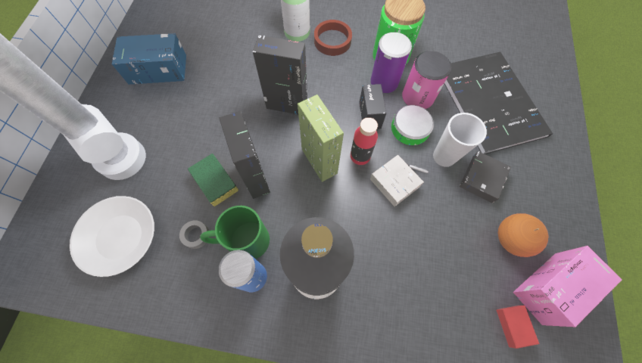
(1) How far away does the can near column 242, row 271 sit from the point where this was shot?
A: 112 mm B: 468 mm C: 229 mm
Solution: B
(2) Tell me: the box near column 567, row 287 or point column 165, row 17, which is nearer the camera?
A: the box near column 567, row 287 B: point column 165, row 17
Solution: A
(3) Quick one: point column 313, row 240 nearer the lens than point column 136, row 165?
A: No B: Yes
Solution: B
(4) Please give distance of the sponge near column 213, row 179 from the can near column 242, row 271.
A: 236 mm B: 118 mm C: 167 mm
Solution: A
